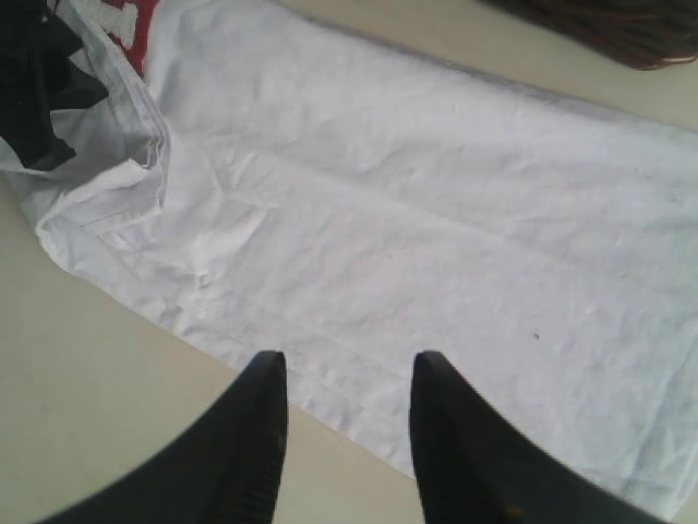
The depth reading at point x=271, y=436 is 98 mm.
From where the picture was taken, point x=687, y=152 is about 313 mm away.
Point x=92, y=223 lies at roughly 380 mm from the camera.
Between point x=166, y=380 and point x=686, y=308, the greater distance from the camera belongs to point x=166, y=380.
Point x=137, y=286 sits 366 mm from the camera.
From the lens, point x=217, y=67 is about 384 mm away.
